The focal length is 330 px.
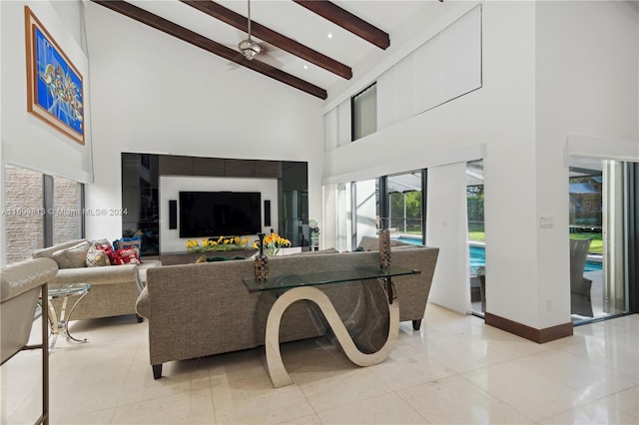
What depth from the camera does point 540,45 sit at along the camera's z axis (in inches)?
123

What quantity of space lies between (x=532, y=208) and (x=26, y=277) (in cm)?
375

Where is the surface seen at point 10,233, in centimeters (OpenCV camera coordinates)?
(-323, 22, 340)

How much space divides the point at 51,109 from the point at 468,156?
5.08 m

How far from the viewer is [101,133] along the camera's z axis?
588cm

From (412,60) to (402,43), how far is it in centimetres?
39

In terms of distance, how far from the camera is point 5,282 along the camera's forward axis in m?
1.18

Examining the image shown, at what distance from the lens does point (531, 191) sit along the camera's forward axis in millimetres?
3162

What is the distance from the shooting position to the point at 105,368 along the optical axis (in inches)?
106

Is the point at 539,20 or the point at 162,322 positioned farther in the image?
the point at 539,20

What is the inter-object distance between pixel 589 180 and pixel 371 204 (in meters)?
3.27

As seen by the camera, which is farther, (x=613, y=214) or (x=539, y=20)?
(x=613, y=214)

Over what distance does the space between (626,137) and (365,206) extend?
12.7 feet

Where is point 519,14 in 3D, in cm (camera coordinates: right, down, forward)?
(197, -195, 321)

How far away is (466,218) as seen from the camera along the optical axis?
395cm

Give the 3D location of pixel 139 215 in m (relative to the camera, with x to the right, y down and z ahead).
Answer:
(-3.32, 0.06, 6.00)

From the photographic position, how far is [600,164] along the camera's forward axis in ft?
12.4

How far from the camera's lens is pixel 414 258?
3.26 metres

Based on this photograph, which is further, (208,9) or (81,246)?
(208,9)

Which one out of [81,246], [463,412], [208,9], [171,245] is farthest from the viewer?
[171,245]

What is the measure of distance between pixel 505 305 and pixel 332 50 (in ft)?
16.3

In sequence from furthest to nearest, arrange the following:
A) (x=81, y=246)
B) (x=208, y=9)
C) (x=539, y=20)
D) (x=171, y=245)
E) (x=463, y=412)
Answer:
(x=171, y=245)
(x=208, y=9)
(x=81, y=246)
(x=539, y=20)
(x=463, y=412)

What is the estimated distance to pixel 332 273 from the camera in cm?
275
